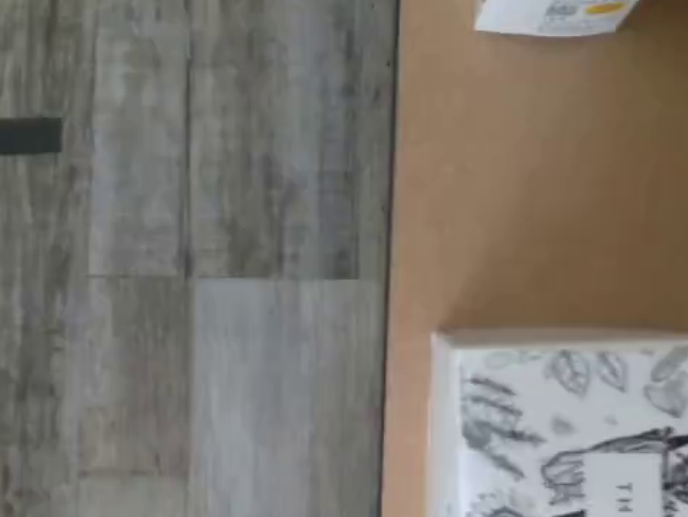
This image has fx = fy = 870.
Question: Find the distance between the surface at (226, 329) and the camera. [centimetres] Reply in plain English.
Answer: Maybe 43.6 centimeters.

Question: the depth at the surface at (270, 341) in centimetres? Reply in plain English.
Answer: Estimated at 43.4 centimeters.

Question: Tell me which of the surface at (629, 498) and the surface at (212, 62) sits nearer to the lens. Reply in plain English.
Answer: The surface at (629, 498) sits closer.

